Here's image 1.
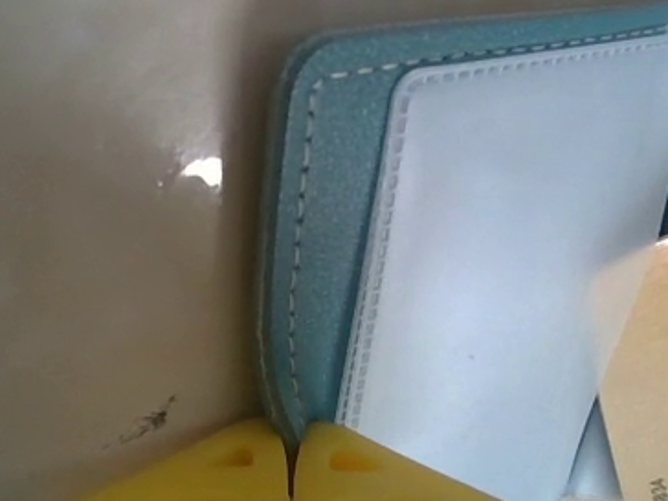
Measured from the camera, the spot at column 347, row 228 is 77 millimeters away.
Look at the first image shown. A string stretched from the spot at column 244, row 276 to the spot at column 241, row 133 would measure 17 millimeters.
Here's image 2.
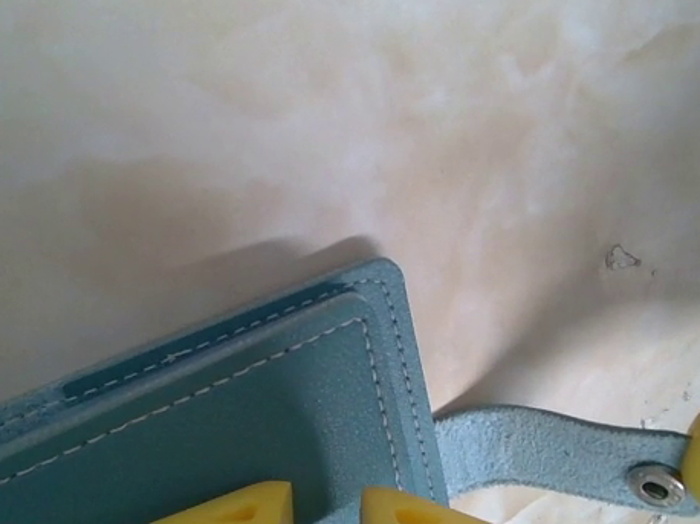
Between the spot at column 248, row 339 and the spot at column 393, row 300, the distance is 29 millimeters.
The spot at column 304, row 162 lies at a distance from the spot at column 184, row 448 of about 48 millimeters.
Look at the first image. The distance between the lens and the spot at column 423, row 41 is 72 millimeters.
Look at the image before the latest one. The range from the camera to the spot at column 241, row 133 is 70 millimeters.
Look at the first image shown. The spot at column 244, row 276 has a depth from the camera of 80 millimeters.
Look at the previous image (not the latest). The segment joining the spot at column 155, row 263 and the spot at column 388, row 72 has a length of 30 millimeters.
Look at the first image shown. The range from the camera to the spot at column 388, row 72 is 71 millimeters.
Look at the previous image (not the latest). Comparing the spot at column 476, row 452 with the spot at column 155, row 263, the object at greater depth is the spot at column 476, row 452.
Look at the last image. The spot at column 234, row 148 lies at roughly 93 millimeters from the camera.
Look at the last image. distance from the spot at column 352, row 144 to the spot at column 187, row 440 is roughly 54 millimeters
